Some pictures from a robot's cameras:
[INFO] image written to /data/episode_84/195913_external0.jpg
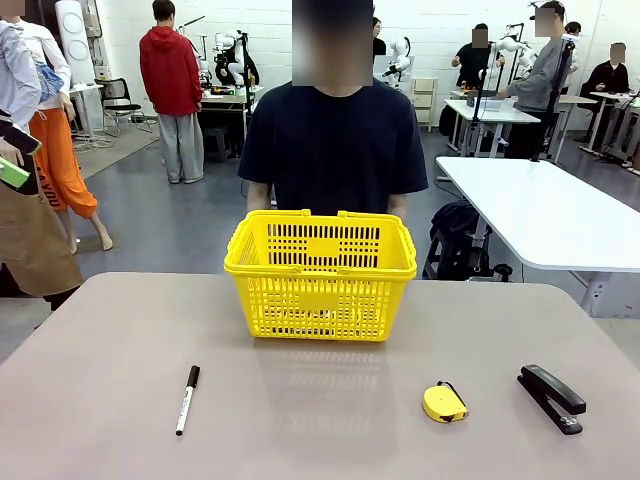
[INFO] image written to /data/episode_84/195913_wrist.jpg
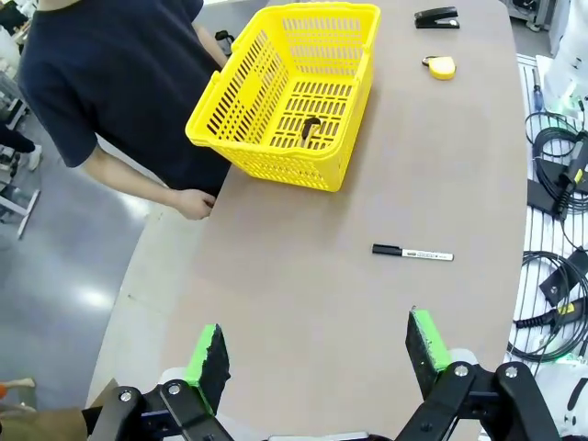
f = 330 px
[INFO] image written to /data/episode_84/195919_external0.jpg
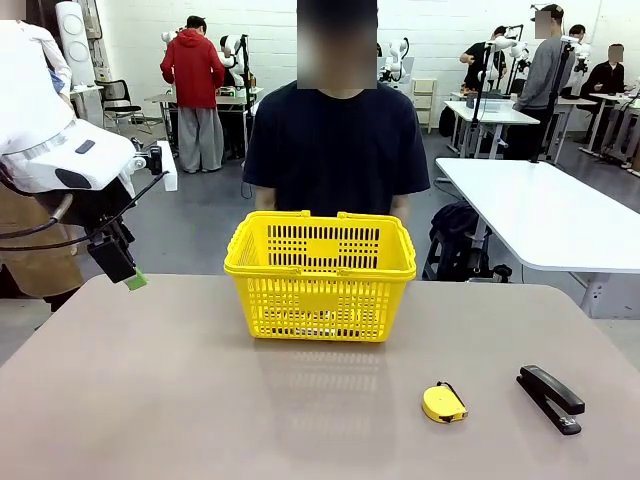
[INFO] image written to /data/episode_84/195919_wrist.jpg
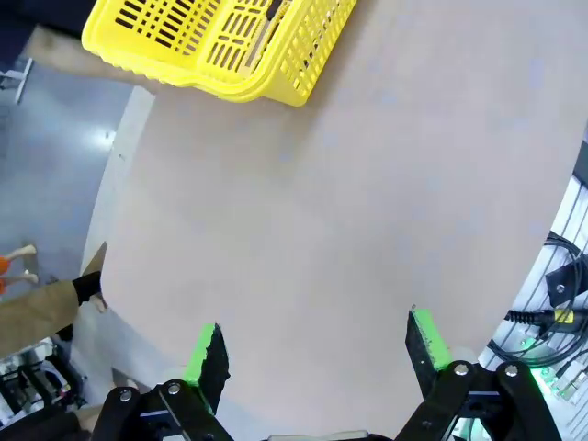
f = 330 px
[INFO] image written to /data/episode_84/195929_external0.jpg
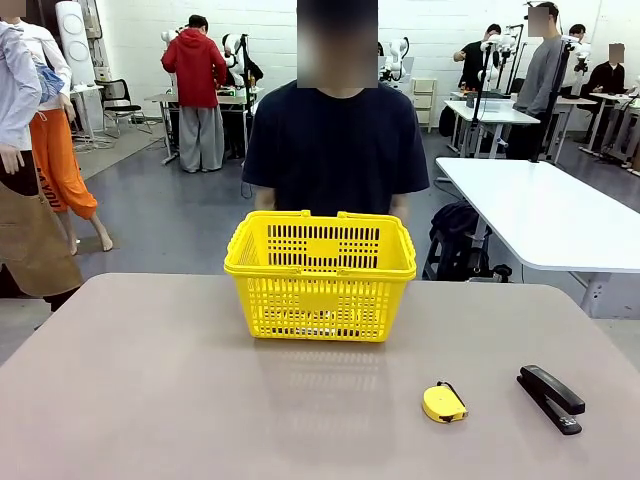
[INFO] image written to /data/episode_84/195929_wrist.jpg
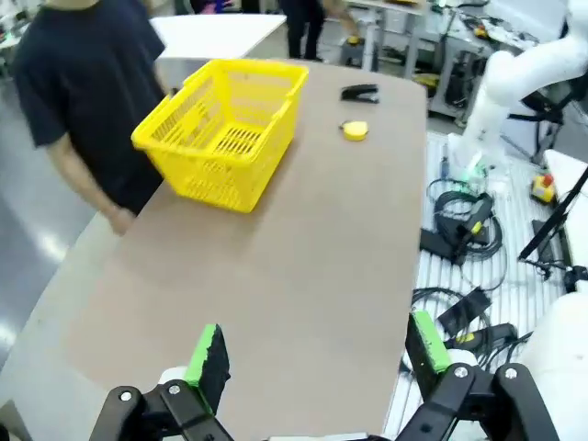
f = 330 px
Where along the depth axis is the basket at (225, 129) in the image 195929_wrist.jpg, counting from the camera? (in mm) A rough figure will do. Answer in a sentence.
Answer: In camera coordinates, the basket at (225, 129) in the image 195929_wrist.jpg has a depth of 849 millimeters.
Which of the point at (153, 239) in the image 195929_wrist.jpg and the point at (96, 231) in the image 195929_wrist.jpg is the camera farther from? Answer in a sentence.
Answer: From the camera's viewpoint, the farther of the point at (153, 239) in the image 195929_wrist.jpg and the point at (96, 231) in the image 195929_wrist.jpg is the point at (96, 231) in the image 195929_wrist.jpg.
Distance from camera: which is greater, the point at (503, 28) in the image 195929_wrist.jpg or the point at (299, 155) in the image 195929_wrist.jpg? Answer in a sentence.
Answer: Between the point at (503, 28) in the image 195929_wrist.jpg and the point at (299, 155) in the image 195929_wrist.jpg, the object deeper in the scene is the point at (503, 28) in the image 195929_wrist.jpg.
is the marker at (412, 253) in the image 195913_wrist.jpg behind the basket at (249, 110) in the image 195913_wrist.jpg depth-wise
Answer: no
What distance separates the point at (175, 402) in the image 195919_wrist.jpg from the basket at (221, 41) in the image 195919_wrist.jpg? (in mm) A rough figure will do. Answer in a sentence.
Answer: Measured in 3D, the distance from the point at (175, 402) in the image 195919_wrist.jpg to the basket at (221, 41) in the image 195919_wrist.jpg is 478 millimeters.
